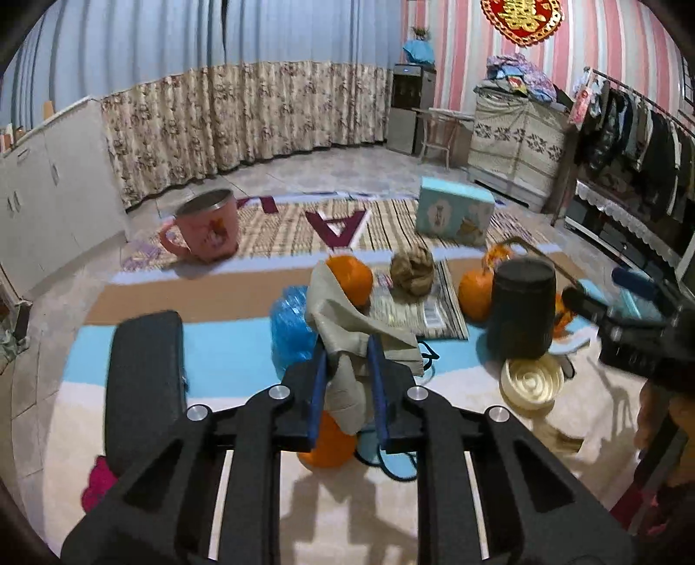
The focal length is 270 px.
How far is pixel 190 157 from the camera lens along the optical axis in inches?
69.01

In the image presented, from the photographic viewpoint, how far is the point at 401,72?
2190 mm

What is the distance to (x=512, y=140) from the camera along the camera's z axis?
1.61 metres

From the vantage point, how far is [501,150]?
67.83 inches

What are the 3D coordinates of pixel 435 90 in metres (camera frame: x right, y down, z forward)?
(0.964, -2.017, 2.292)

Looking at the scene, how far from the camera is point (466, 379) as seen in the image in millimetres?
195

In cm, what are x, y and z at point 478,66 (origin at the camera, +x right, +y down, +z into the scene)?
(129.4, -207.2, 180.4)

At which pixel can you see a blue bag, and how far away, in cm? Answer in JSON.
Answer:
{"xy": [289, 330], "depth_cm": 18.4}

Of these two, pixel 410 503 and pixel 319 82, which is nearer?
pixel 410 503

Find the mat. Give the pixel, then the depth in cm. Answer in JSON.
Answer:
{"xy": [226, 347], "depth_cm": 21.2}

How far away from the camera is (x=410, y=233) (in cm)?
37.6

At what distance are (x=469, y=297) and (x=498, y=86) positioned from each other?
2207mm

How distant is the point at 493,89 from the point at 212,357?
2393mm

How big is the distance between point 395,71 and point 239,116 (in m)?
1.71

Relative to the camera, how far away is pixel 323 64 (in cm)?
196.5

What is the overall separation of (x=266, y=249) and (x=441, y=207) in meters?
0.24

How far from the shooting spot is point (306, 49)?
177.8 centimetres

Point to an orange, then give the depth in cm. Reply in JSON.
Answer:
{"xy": [350, 276], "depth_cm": 23.0}

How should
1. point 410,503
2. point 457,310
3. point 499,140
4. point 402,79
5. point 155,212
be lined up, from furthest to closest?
point 402,79, point 499,140, point 155,212, point 457,310, point 410,503

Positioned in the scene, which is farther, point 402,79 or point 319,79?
point 402,79

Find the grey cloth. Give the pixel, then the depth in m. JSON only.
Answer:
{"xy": [348, 321], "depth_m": 0.119}
